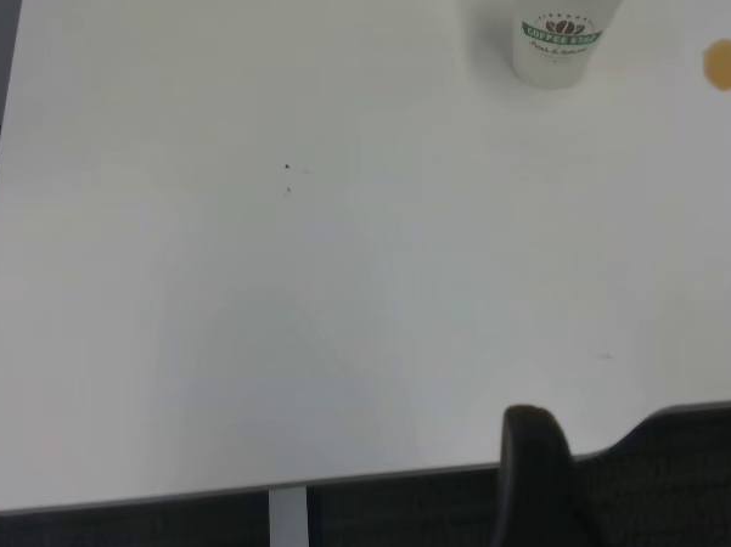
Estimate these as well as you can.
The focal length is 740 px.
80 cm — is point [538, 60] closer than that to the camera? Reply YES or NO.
YES

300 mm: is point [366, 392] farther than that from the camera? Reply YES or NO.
YES

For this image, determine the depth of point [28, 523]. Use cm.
135.5 cm

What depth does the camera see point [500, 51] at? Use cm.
61.2 cm

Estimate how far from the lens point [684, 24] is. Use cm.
61.7 cm

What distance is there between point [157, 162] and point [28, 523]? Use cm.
104.6 cm

